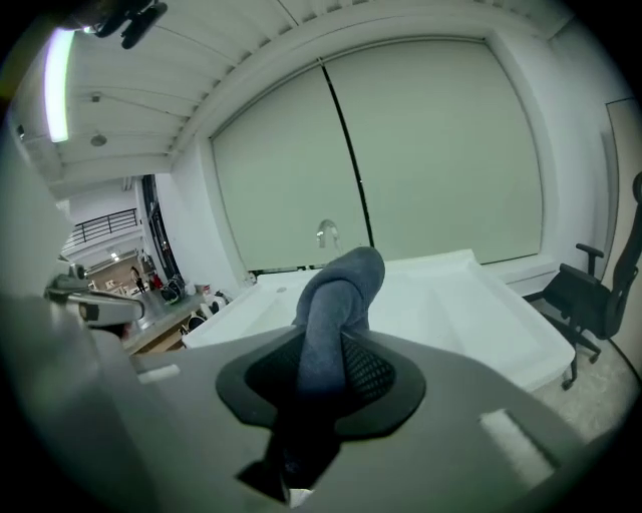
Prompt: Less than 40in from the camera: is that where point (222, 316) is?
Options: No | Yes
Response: Yes

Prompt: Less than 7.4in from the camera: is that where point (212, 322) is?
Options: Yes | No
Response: No

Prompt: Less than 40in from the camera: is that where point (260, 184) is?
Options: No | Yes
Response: No

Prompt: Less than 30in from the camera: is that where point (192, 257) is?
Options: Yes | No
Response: No

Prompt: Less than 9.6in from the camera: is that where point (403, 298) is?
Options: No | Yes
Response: No

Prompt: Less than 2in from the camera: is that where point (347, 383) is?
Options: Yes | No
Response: No

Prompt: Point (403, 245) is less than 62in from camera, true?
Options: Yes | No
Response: Yes

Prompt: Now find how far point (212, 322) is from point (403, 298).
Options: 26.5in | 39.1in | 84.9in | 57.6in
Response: 26.5in

